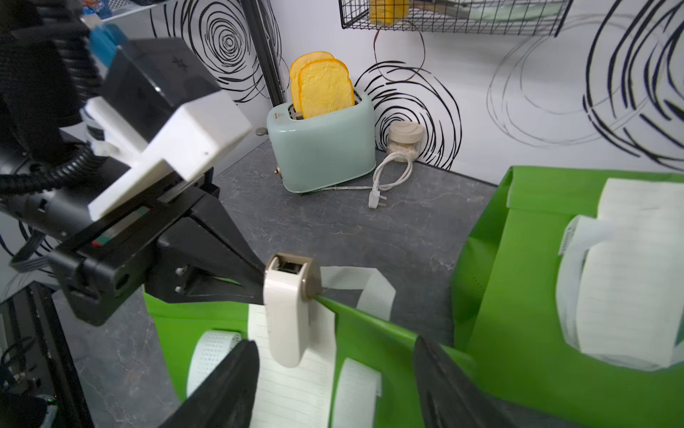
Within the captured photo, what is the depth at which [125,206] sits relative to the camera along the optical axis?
5.16 inches

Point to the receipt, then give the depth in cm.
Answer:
(292, 392), 17.5 cm

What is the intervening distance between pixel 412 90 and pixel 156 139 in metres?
0.567

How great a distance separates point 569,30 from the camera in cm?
35.1

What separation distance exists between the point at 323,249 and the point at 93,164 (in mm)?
363

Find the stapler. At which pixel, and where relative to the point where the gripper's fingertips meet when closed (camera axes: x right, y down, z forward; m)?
[287, 314], offset (-0.028, 0.004, 0.043)

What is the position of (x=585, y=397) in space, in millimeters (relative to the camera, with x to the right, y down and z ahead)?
(232, 159, 221)

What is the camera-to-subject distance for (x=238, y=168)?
684 millimetres

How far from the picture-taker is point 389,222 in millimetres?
487

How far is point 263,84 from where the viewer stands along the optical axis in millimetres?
772

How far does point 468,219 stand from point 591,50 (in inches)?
11.21

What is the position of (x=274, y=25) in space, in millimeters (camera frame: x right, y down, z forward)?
(-174, -506, 692)

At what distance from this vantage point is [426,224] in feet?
1.545

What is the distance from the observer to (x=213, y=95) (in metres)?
0.105

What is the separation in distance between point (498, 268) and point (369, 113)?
0.363 meters

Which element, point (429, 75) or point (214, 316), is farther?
point (429, 75)

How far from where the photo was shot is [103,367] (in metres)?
0.377

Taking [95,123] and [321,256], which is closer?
[95,123]

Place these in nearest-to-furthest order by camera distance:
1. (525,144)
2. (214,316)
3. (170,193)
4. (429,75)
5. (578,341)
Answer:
(170,193) → (214,316) → (578,341) → (525,144) → (429,75)
